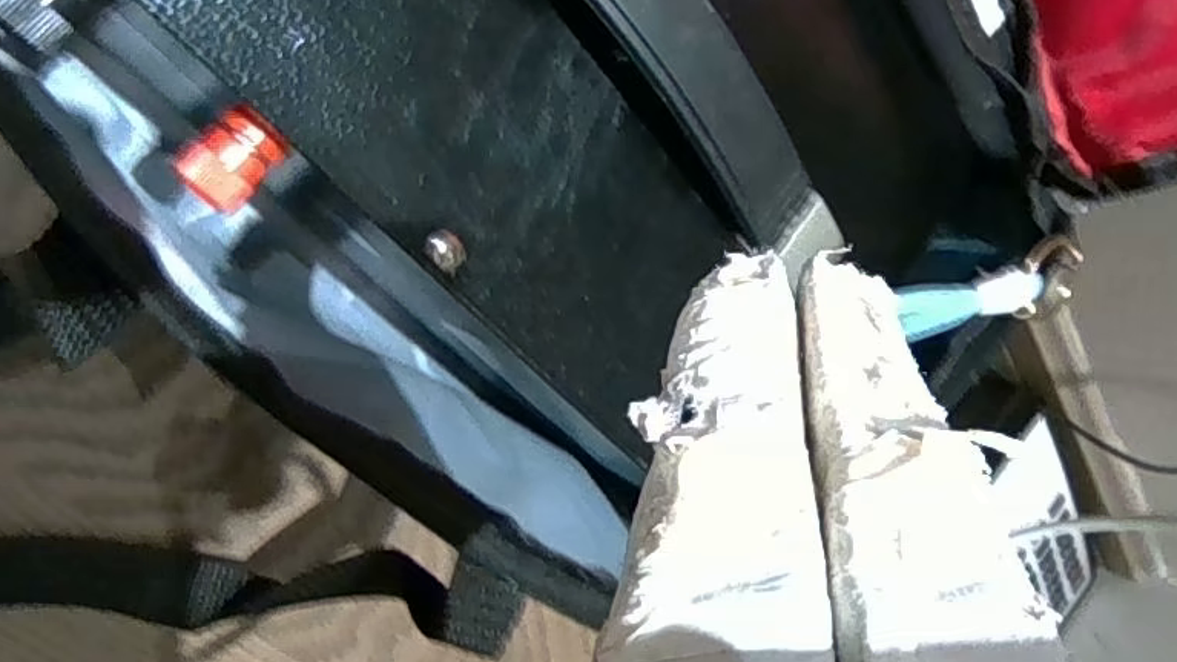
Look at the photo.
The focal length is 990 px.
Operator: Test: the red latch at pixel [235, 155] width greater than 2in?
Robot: no
